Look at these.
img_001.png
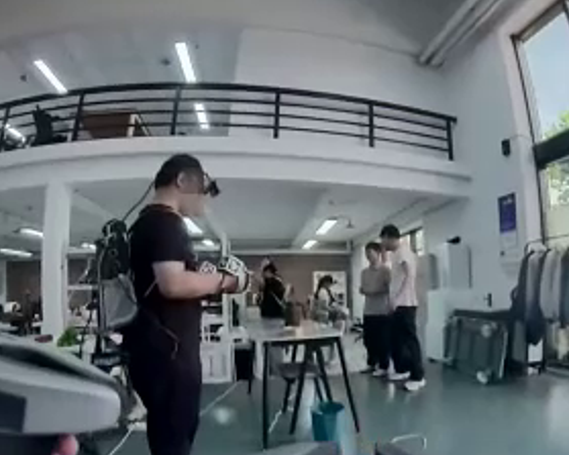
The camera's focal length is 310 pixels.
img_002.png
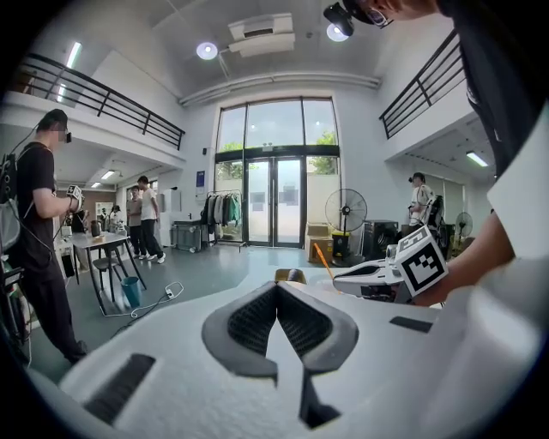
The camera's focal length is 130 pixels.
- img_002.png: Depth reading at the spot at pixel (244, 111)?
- 347cm
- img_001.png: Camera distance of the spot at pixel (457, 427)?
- 174cm
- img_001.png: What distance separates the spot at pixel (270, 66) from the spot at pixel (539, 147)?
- 382cm
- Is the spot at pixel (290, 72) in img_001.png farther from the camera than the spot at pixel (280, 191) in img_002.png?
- yep
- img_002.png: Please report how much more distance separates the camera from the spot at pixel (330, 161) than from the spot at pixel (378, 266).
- 308cm
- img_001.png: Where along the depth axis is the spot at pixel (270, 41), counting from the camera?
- 462cm
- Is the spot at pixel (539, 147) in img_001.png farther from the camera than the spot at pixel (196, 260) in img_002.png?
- yep
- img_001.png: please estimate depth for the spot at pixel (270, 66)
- 451cm
